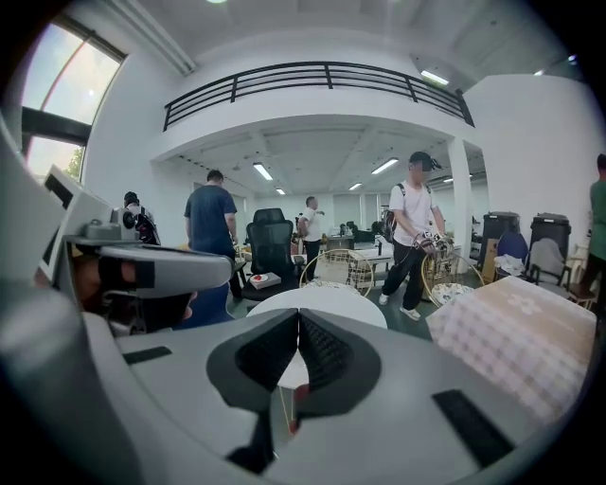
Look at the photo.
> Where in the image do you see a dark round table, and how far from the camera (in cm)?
No dark round table visible
> What is the depth value of the white table located at column 317, row 301, in cm? Number only.
60
> How far does the surface at column 361, row 144 sit from the surface at column 169, row 273, in cm? Number only.
328
> is the surface at column 174, row 203 further away than 600 centimeters from cam
Answer yes or no.
No
